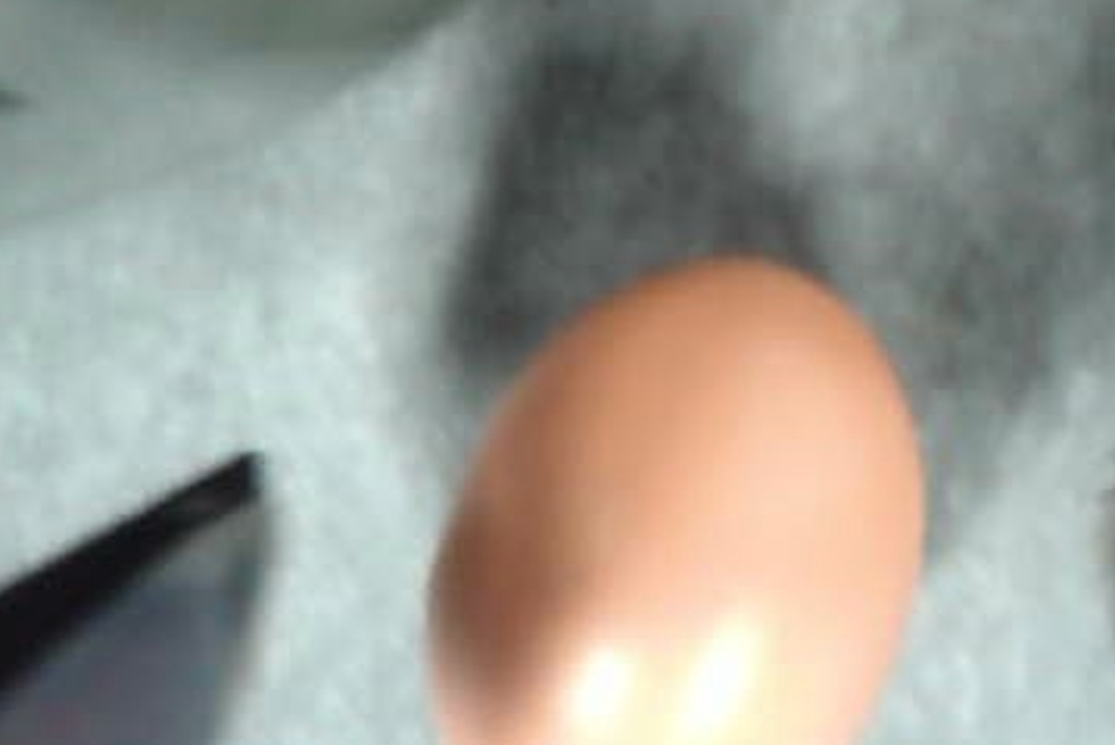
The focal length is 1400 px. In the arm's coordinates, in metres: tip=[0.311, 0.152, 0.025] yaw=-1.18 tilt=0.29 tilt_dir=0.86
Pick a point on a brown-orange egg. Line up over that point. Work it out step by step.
Brown-orange egg: at (680, 565)
Where the gripper would land: (686, 482)
Offset right in the image ~ 0.002 m
Offset up in the image ~ -0.001 m
Image right, in the arm's axes = (cos(yaw), sin(yaw)) = (cos(-1.18), sin(-1.18)) = (0.381, -0.925)
Image up, in the arm's axes = (-sin(yaw), cos(yaw)) = (0.925, 0.381)
Move = offset right * image right + offset up * image up = 0.002 * (0.381, -0.925) + (-0.001) * (0.925, 0.381) = (0.000, -0.002) m
New position = tip + move = (0.311, 0.152) + (0.000, -0.002) = (0.311, 0.150) m
Distance to move = sqrt(0.000**2 + (-0.002)**2) = 0.002 m
Lined up before the move (within 0.02 m)? 0.002 < 0.02, so yes
